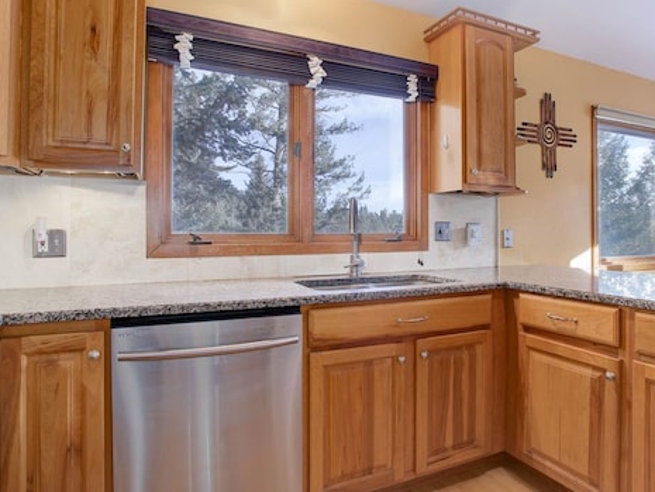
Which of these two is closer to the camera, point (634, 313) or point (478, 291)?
point (634, 313)

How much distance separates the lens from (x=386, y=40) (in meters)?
2.40

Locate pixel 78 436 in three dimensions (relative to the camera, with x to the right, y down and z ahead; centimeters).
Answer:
(-73, 56, 143)

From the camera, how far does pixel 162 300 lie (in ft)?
5.01

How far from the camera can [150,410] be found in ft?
4.87

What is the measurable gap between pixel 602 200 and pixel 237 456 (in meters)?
3.03

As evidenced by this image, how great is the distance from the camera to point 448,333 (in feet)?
6.15

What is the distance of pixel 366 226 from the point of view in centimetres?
244

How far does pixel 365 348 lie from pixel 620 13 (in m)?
2.73

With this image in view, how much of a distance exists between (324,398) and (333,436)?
153 millimetres

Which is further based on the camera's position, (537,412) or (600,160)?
(600,160)

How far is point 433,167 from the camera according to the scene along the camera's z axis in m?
2.47

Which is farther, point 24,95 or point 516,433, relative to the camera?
point 516,433

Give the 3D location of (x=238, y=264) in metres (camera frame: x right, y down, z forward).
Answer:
(-0.41, 0.08, 2.13)

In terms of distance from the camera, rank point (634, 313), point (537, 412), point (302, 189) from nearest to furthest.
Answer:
point (634, 313) → point (537, 412) → point (302, 189)

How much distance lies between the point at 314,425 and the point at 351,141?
1.44 meters

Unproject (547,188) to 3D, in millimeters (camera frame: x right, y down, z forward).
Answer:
(1496, -393, 2851)

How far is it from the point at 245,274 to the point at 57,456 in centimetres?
96

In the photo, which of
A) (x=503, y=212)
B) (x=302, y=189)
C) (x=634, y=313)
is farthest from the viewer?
(x=503, y=212)

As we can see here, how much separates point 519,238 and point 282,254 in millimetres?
1562

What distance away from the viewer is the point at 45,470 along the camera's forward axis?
1.41 m

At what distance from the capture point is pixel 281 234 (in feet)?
7.40

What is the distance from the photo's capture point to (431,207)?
2.51 m
